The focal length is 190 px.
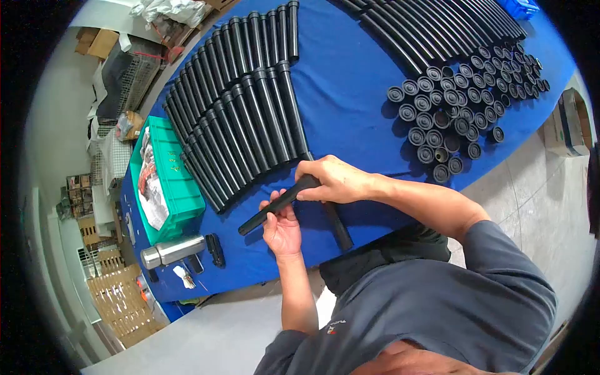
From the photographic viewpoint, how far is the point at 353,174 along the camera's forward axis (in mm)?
304

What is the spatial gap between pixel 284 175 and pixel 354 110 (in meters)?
0.211

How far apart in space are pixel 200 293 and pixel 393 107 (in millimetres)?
960

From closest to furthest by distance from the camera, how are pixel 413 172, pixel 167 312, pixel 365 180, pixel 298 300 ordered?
pixel 365 180, pixel 413 172, pixel 298 300, pixel 167 312

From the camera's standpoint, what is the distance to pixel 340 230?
39.3 cm

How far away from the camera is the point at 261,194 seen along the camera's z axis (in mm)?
468

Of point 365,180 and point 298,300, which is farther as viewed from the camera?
point 298,300

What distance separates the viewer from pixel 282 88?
0.406 m

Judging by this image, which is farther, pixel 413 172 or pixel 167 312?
pixel 167 312

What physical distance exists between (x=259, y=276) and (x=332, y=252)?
9.95 inches

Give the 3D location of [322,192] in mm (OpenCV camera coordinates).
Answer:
(19, 4, 319)

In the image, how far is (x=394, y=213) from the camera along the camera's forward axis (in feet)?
1.172

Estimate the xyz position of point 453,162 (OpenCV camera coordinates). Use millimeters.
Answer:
(269, -52, 285)

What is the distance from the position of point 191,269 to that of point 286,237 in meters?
0.523

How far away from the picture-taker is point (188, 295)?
71.2cm

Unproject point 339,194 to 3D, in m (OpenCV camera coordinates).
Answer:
(0.047, 0.007, 0.311)

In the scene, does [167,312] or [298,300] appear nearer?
[298,300]

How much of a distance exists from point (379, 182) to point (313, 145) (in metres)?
0.171

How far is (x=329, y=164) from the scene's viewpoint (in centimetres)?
30.5

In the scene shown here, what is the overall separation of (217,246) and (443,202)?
0.603 m

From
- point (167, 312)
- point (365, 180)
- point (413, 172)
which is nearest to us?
point (365, 180)

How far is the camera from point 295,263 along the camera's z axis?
407 mm

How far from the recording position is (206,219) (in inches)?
21.61
